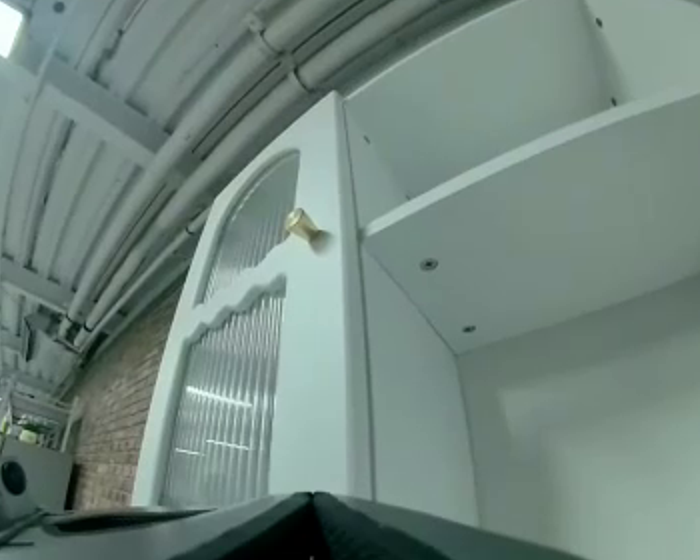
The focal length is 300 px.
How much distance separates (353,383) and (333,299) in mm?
59

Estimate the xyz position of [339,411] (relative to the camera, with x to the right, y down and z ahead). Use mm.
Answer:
(-5, 65, 142)

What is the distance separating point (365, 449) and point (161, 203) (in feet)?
6.187

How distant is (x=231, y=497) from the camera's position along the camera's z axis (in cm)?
16.7

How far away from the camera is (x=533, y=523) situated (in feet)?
0.732

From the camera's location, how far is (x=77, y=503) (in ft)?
3.500

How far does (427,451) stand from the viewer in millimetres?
195

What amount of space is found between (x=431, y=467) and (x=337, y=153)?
29.6 cm

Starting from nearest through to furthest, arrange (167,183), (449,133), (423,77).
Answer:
1. (423,77)
2. (449,133)
3. (167,183)

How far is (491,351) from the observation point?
359mm

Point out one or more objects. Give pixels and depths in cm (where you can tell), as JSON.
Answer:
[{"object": "knob", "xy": [299, 229], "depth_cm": 22.9}, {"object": "door", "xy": [277, 385]}]

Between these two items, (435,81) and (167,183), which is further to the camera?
(167,183)

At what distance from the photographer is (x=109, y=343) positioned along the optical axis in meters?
2.109

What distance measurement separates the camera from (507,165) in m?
0.196

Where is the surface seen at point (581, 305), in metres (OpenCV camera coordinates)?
(0.259, 0.017, 0.304)

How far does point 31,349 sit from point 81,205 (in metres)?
2.211

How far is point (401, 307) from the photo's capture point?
0.261 meters

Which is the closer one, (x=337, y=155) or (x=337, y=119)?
(x=337, y=155)
